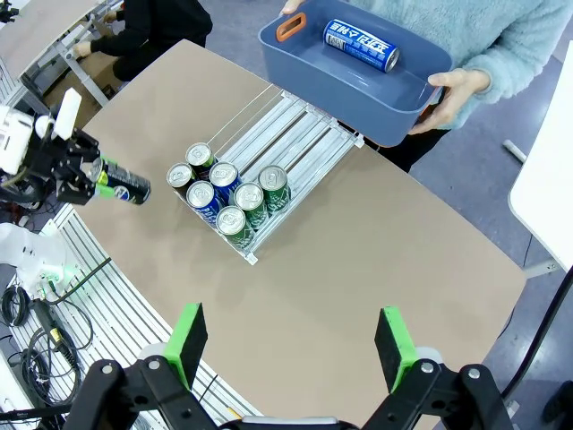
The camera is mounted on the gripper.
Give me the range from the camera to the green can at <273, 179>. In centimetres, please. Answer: 55.8 centimetres
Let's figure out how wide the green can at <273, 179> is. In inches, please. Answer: 1.8 inches
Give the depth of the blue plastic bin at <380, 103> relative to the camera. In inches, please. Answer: 16.1 inches
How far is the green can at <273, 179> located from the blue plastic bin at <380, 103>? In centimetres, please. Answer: 23.1 centimetres
